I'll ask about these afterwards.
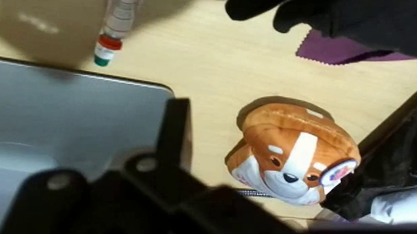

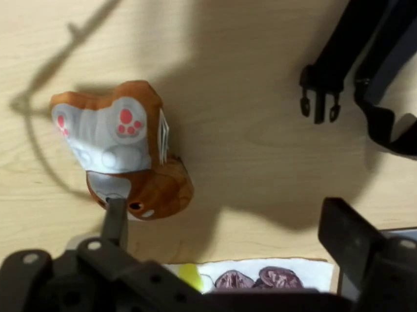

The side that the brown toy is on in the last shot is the left.
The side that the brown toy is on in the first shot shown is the right.
